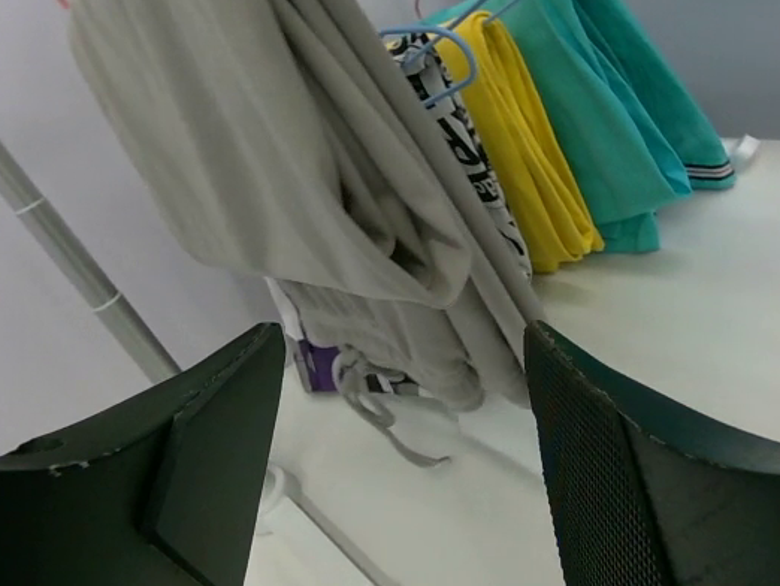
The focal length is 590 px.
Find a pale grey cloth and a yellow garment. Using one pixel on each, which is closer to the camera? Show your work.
Pale grey cloth: at (292, 159), depth ≈ 22.6 cm
Yellow garment: at (504, 103), depth ≈ 46.4 cm
Compare the depths: 22.6 < 46.4
Answer: pale grey cloth
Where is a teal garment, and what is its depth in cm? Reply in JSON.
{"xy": [617, 36], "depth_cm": 47.0}
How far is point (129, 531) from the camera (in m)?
0.069
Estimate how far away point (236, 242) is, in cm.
29.7
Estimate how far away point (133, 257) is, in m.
0.612
